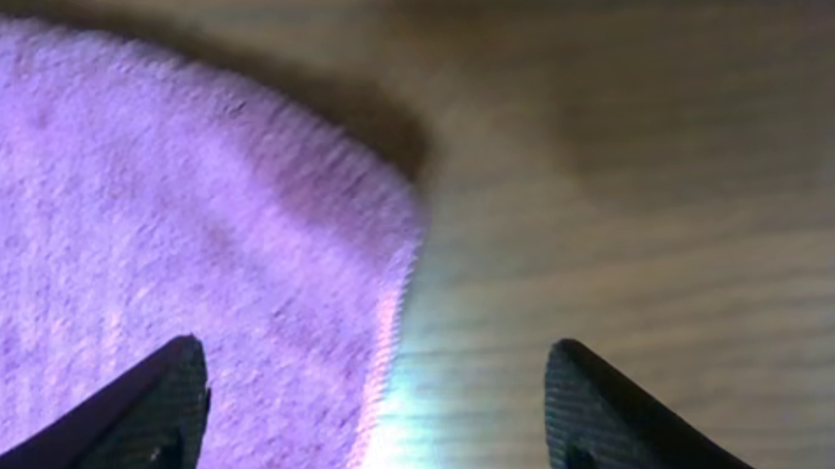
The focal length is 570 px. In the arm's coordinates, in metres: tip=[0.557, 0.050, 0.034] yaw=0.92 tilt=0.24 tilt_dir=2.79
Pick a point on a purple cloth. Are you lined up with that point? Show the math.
Purple cloth: at (85, 201)
Spot straight below the gripper: (382, 297)
Offset right in the picture ≈ -0.067 m
Offset up in the picture ≈ 0.022 m
Picture right, in the arm's axes = (cos(yaw), sin(yaw)) = (cos(0.92), sin(0.92)) = (0.606, 0.796)
Picture up, in the arm's axes = (-sin(yaw), cos(yaw)) = (-0.796, 0.606)
Move = offset right × picture right + offset up × picture up = -0.067 × (0.606, 0.796) + 0.022 × (-0.796, 0.606) = (-0.058, -0.040) m
Goal = tip + move = (0.557, 0.050) + (-0.058, -0.040) = (0.499, 0.010) m
Distance to move = √((-0.058)² + (-0.040)²) = 0.070 m
Lined up (within 0.02 m)? 0.070 ≥ 0.02, so no
